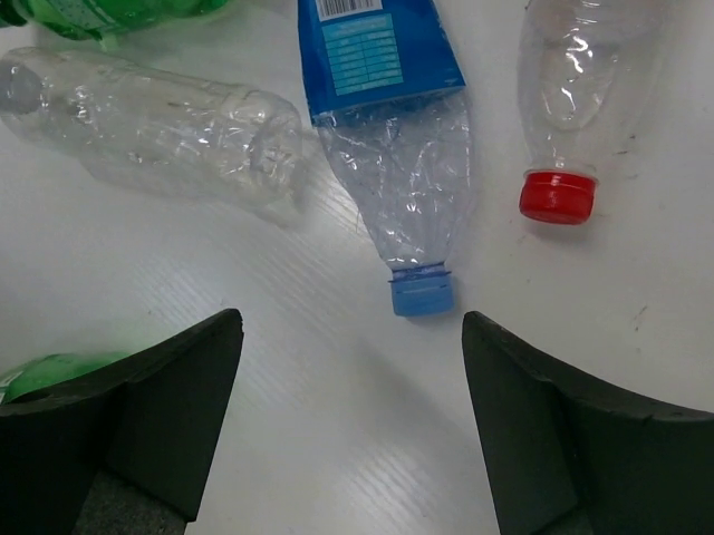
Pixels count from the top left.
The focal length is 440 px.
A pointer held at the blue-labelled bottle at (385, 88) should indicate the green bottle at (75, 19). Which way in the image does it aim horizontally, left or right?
Left.

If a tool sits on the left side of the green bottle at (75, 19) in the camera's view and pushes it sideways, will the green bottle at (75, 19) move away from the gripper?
No.

